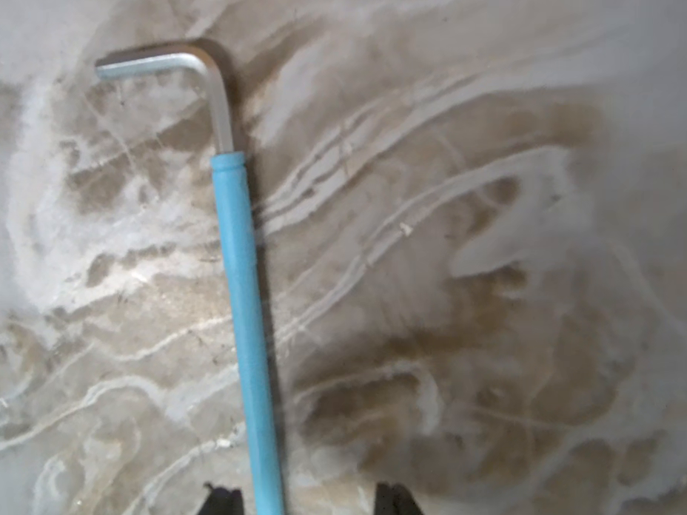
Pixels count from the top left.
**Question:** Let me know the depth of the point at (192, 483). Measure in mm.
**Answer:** approx. 125mm

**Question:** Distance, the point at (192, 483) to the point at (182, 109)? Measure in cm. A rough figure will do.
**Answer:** approx. 9cm

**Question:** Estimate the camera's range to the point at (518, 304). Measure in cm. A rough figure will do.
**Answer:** approx. 10cm

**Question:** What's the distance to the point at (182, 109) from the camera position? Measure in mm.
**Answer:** approx. 104mm

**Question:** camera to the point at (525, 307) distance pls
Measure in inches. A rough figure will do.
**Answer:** approx. 4in

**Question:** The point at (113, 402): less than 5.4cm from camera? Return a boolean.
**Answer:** false

